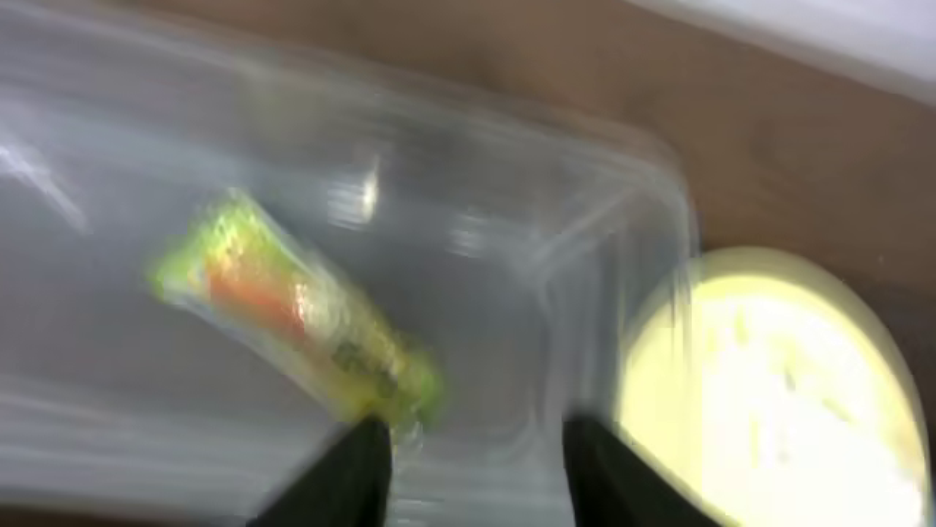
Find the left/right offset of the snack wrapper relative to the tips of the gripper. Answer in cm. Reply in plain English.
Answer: About 7.8 centimetres to the left, I think.
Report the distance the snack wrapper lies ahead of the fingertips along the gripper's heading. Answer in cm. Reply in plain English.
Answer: Around 10.6 centimetres to go.
